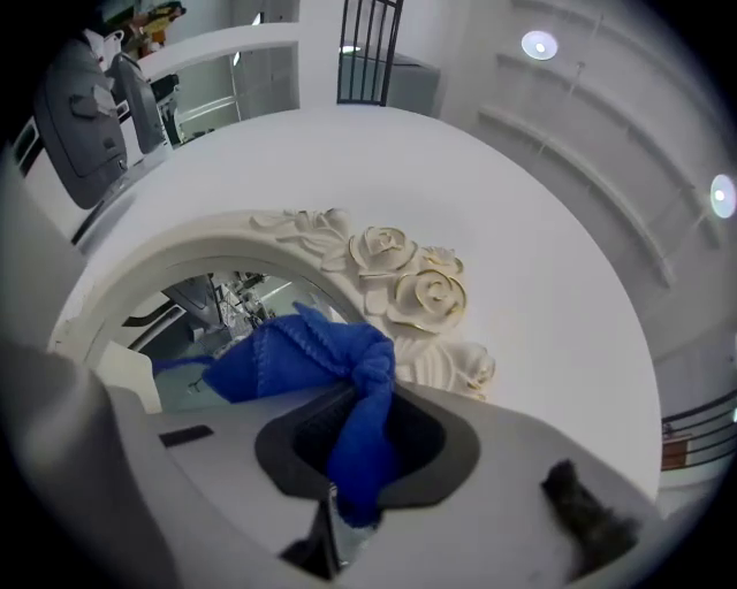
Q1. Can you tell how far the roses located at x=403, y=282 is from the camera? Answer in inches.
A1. 4.7 in

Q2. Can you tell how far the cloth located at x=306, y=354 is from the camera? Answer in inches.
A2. 4.0 in

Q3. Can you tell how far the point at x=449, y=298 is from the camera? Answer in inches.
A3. 4.2 in

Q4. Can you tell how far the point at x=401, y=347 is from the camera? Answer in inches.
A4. 4.4 in

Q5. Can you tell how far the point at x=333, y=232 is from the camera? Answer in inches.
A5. 5.7 in

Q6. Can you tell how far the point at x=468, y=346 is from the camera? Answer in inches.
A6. 4.0 in

